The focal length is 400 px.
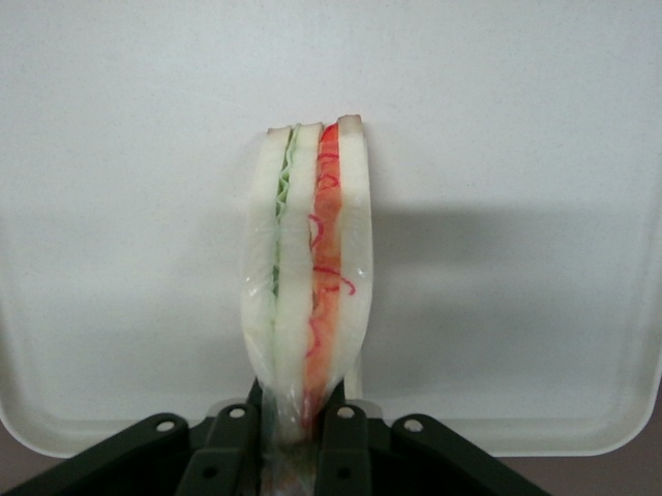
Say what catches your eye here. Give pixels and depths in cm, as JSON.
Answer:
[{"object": "sandwich", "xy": [307, 284], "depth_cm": 13.4}]

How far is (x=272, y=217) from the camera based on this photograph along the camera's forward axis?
0.486 ft

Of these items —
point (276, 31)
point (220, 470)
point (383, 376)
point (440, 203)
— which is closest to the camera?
point (220, 470)

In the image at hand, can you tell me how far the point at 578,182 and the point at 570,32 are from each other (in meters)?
0.070

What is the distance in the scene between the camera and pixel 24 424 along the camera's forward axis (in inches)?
9.61

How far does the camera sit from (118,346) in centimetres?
23.3

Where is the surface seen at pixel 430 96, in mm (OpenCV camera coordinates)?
(47, -76, 193)

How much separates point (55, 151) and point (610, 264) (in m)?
0.296

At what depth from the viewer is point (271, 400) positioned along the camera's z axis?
12.7 cm

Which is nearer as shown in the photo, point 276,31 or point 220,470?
point 220,470

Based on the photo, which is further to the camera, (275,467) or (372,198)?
(372,198)

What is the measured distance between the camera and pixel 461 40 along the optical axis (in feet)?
0.610

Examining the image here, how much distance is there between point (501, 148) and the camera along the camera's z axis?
0.199 m

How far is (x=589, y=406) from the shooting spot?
239 millimetres

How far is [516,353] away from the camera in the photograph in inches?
9.04

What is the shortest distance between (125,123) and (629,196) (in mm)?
258

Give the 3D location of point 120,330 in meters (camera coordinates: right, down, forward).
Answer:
(-0.123, 0.044, 0.230)

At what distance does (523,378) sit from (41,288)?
0.919 ft
